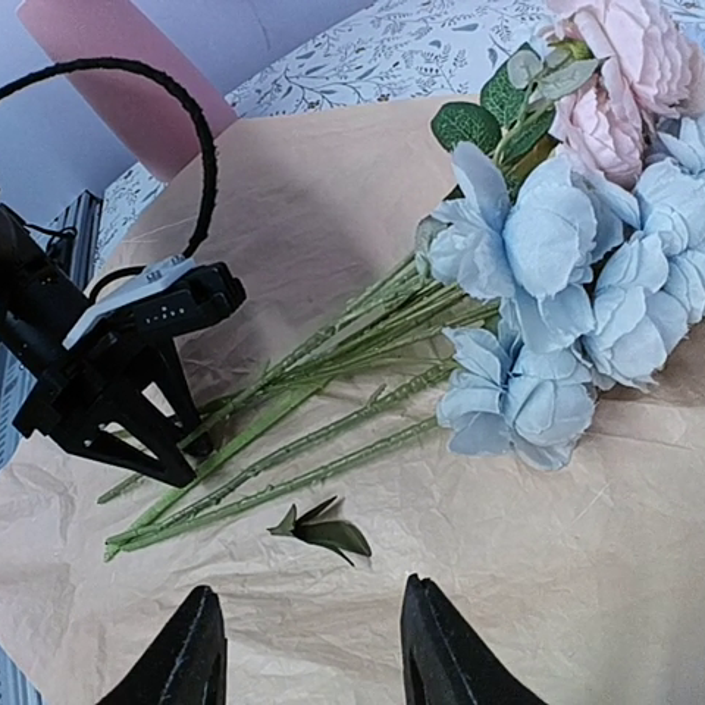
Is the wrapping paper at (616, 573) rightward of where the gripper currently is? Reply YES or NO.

YES

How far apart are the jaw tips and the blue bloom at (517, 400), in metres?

approx. 0.125 metres

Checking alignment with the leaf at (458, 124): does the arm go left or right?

right

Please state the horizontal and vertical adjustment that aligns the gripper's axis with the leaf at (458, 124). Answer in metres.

right 0.070 metres; up 0.093 metres

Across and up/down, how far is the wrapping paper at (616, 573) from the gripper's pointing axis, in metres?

right 0.118 metres; down 0.056 metres

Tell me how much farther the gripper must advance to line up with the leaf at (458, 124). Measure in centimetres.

approx. 17.2 centimetres

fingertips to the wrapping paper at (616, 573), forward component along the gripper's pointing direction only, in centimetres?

approx. 4.0 centimetres

